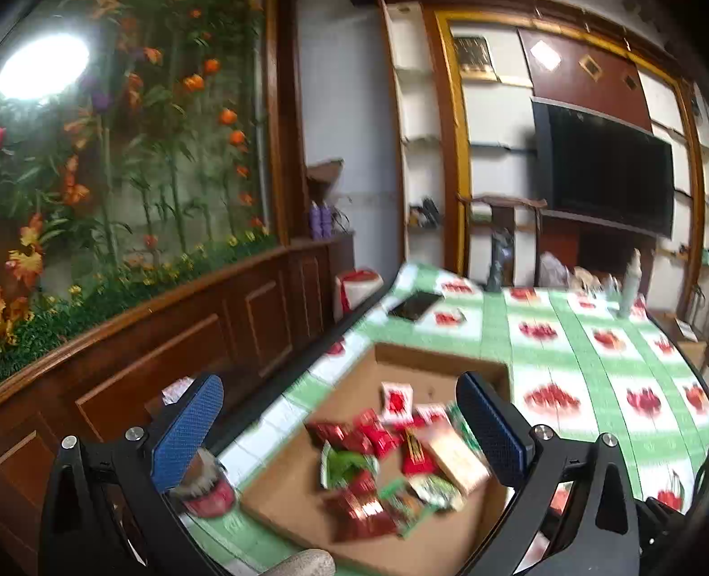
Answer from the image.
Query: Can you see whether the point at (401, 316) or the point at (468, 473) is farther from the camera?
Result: the point at (401, 316)
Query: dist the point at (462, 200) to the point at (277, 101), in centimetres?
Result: roughly 118.5 cm
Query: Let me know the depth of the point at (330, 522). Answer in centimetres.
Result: roughly 17.6 cm
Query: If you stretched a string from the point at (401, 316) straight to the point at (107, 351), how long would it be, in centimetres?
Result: roughly 84.3 cm
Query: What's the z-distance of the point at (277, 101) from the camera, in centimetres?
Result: roughly 133.2 cm
